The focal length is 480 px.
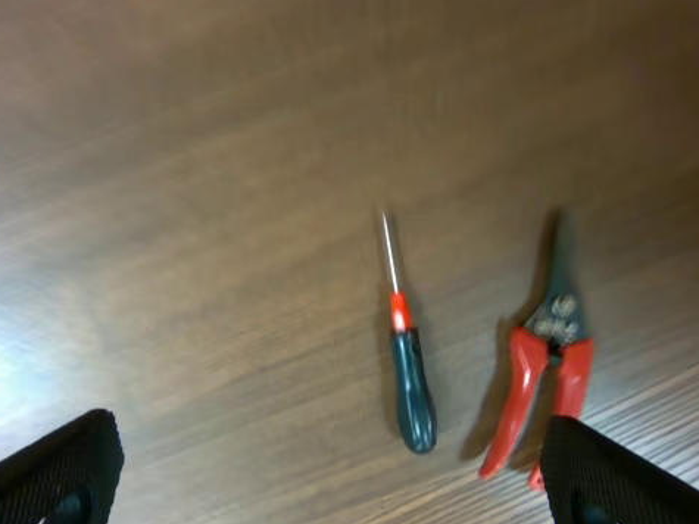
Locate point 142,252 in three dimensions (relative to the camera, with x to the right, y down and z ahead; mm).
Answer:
(-128, -6, 288)

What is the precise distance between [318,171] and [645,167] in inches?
8.41

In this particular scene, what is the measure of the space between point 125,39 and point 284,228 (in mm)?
151

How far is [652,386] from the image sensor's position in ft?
1.059

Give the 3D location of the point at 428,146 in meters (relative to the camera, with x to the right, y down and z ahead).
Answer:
(0.050, -0.073, 0.304)

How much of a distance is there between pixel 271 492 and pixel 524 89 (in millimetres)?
304

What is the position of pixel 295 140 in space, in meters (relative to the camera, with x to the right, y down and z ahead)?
(-0.034, -0.075, 0.295)

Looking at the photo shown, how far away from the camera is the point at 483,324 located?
31.0cm

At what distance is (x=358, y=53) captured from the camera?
29.8cm

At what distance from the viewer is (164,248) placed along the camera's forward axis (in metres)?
0.289

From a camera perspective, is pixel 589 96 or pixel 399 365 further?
pixel 589 96

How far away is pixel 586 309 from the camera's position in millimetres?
316

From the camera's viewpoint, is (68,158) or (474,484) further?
(474,484)

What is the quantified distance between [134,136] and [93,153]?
2.7 cm

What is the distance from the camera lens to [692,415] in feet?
1.070

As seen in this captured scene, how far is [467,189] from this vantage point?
1.006 ft

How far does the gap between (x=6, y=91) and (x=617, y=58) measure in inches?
15.11

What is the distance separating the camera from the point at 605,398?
1.049 feet

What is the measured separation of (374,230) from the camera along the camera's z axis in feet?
0.989

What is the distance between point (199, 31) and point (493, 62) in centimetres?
18.5
